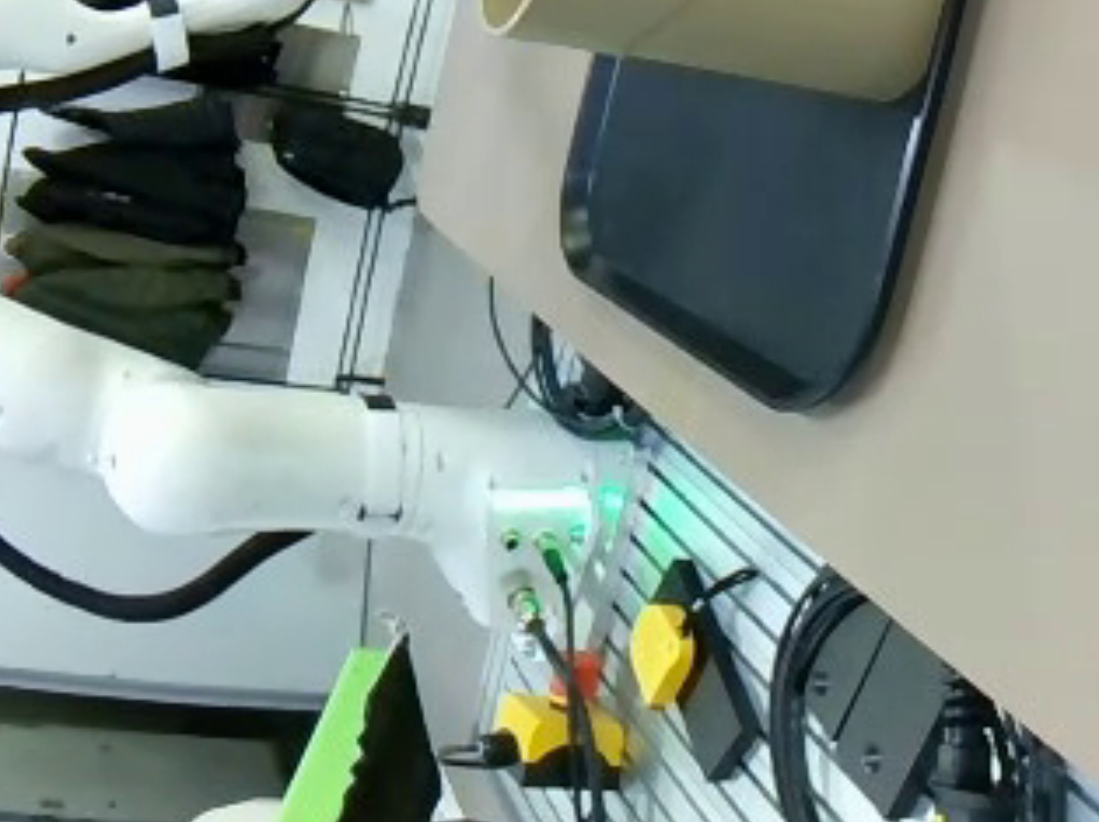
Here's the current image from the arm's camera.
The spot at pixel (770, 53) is 2.7 in above the table.
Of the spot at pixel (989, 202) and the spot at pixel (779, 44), the spot at pixel (779, 44) is higher.
